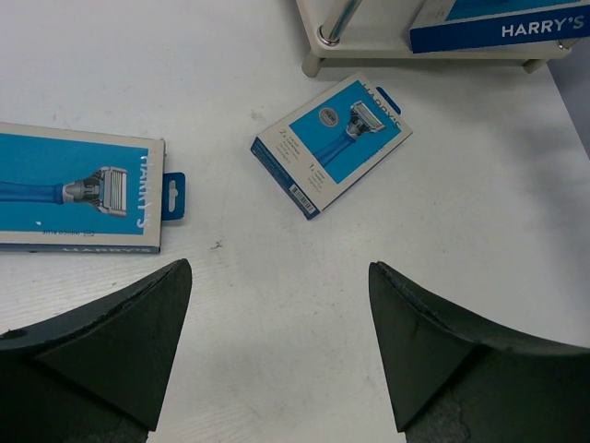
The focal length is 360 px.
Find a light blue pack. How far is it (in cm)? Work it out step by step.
Location: (80, 191)
Edges: (90, 251), (92, 133)
Size in pixels = sqrt((92 - 90)^2 + (251 - 133)^2) = 118 px
Physical size ≈ 11.4 cm
Depth = focal length * physical size / size in pixels = 360 * 11.4 / 118 = 34.8 cm
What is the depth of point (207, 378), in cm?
35.1
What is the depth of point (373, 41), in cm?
46.3
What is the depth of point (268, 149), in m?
0.403
